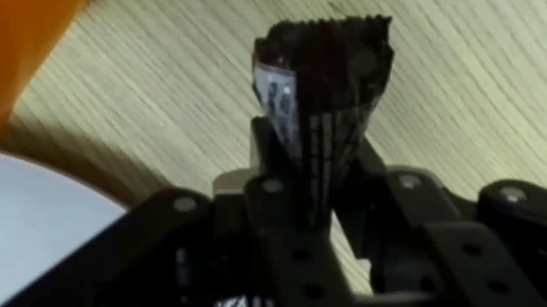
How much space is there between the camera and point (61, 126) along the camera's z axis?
0.813 feet

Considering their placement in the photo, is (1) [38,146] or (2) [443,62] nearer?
(2) [443,62]

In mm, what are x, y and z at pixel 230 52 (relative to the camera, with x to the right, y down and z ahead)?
(-16, -37, 226)

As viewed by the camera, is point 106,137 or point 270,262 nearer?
point 270,262

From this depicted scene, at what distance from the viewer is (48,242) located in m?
0.270

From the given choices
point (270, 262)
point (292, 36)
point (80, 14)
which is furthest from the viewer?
point (80, 14)

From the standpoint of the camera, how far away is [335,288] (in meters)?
0.091

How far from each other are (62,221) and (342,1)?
150 millimetres

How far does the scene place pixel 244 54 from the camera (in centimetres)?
22.7

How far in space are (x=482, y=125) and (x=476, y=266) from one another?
0.145 meters

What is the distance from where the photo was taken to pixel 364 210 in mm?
145

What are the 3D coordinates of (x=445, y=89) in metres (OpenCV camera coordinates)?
(0.060, -0.023, 0.228)

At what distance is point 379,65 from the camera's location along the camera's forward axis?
0.142m

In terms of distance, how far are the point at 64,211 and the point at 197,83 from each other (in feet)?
0.275

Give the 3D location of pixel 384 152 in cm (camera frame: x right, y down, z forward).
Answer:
(4.1, -0.1, 24.2)

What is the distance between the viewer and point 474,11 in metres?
0.214

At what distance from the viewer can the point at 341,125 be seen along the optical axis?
13.9 centimetres

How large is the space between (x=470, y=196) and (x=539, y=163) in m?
0.027

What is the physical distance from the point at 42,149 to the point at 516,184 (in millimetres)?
189

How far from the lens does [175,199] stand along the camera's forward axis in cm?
12.3

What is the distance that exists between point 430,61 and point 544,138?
1.96 inches

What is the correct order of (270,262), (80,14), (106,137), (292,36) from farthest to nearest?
(106,137) > (80,14) > (292,36) > (270,262)
